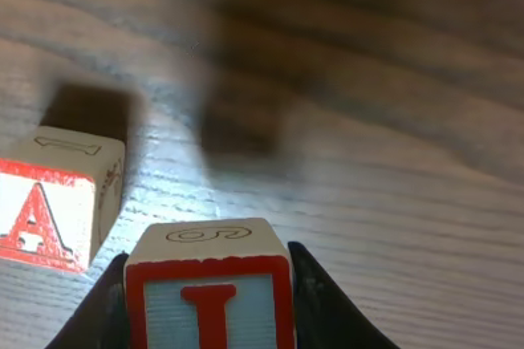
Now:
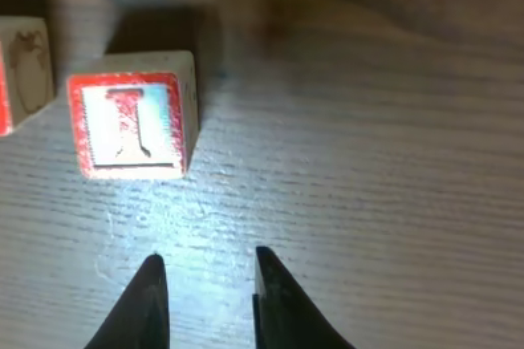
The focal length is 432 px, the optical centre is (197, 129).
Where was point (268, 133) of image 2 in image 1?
[328, 254]
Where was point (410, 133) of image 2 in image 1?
[468, 261]
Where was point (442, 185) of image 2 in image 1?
[495, 310]
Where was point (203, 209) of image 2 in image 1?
hidden
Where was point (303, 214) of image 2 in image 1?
hidden
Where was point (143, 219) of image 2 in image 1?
hidden
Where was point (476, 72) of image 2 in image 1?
out of view
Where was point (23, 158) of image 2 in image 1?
hidden
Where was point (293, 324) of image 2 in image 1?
on the gripper
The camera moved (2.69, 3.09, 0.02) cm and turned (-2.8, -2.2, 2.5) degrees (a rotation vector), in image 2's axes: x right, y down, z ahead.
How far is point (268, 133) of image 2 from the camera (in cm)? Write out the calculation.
Match in image 1: (328, 254)
Lens distortion: small
Without the rotation = (328, 254) rotated by (2.8, 2.2, -2.5) degrees = (349, 227)
Shift in y = 227 − 133 = 94 px
Pixels from centre = 227 − 129 = 98 px
Depth = (focal length × move down − pixels from centre × move ahead) ÷ shift = (432 × 3.09 − 98 × 0.02) ÷ 94 = (1334.88 − 1.96) ÷ 94 = 1332.92 ÷ 94 = 14.2 cm
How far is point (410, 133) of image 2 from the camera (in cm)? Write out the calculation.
Match in image 1: (468, 261)
Lens distortion: small
Without the rotation = (468, 261) rotated by (2.8, 2.2, -2.5) degrees = (493, 229)
Shift in y = 229 − 133 = 96 px
Pixels from centre = 229 − 129 = 100 px
Depth = (focal length × move down − pixels from centre × move ahead) ÷ shift = (432 × 3.09 − 100 × 0.02) ÷ 96 = (1334.88 − 2) ÷ 96 = 1332.88 ÷ 96 = 13.9 cm
